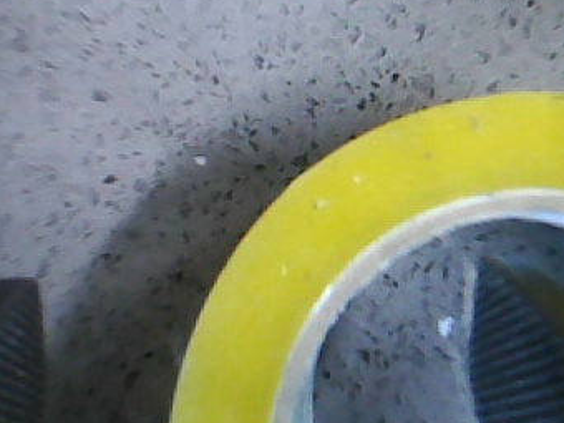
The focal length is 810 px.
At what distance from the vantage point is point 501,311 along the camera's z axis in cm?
10.9

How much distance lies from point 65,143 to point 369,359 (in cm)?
8.1

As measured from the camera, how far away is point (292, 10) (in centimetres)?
17.7

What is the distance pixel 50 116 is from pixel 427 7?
0.286ft

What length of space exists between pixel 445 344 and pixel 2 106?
0.360 feet

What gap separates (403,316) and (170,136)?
63 mm

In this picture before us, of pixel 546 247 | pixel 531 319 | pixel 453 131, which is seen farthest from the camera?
pixel 546 247

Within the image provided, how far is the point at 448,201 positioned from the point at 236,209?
0.063 metres

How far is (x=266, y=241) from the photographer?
0.423 ft

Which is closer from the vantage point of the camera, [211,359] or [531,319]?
[531,319]

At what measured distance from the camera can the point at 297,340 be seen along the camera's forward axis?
12.6 cm

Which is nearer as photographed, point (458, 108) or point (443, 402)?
point (458, 108)

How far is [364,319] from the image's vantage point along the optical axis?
175 mm

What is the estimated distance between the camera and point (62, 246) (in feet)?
0.594

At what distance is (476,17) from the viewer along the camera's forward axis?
0.173 meters

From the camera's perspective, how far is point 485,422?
117 millimetres

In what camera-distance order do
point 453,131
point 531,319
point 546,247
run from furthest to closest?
point 546,247 → point 453,131 → point 531,319

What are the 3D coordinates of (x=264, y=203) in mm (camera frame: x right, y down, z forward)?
(-4, -2, 176)

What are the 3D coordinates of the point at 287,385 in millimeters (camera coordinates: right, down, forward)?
(1, 26, 127)

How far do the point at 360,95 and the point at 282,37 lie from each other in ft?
0.071

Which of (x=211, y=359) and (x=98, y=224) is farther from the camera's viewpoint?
(x=98, y=224)

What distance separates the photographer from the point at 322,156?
174 mm

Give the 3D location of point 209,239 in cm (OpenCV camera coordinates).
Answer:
(-1.6, 0.6, 17.8)
